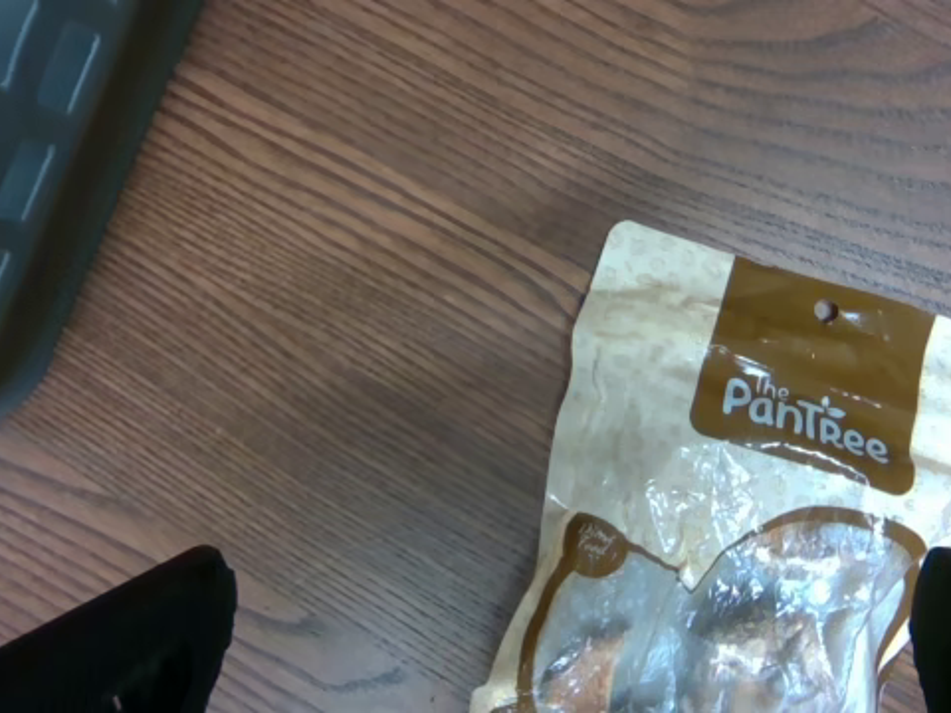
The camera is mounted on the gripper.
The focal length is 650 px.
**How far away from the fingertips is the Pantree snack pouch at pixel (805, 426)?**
13.0 cm

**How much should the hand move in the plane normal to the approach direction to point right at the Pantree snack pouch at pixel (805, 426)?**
7.6 cm right, 3.4 cm down

